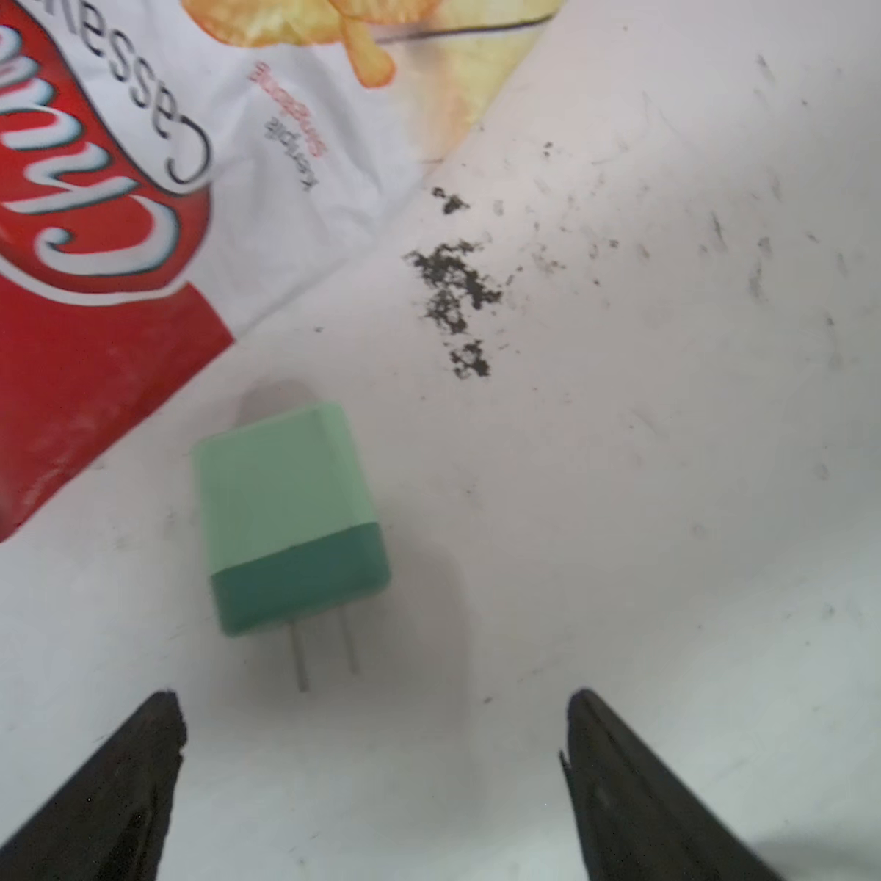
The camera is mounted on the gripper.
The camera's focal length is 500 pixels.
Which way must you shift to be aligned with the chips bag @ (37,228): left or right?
I'm going with left.
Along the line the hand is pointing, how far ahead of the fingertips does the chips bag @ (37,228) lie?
3.3 inches more.
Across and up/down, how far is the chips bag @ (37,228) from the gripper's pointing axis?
Move the gripper 3.6 inches to the left and 2.9 inches up.
